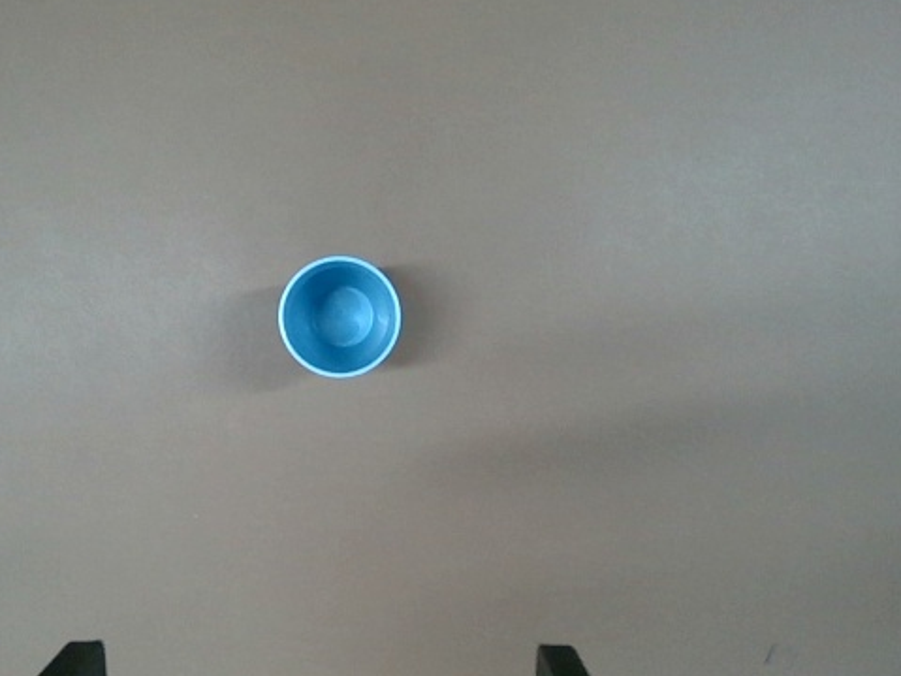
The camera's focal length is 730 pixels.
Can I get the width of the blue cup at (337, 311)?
I'd put it at 8.1cm.

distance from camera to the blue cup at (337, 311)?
Approximately 52.5cm.

